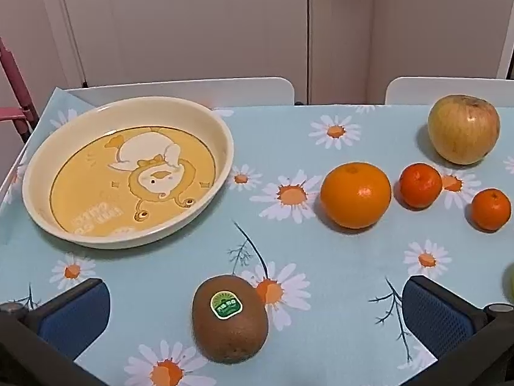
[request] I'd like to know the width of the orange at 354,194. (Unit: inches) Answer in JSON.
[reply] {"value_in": 2.3}
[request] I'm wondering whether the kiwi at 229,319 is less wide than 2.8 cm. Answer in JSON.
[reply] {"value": false}
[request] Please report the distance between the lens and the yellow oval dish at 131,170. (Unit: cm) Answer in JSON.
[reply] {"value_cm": 43.8}
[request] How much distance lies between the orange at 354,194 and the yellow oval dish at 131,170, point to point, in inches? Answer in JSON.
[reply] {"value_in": 8.6}
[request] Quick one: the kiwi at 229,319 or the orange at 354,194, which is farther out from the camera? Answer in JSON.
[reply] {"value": "orange"}
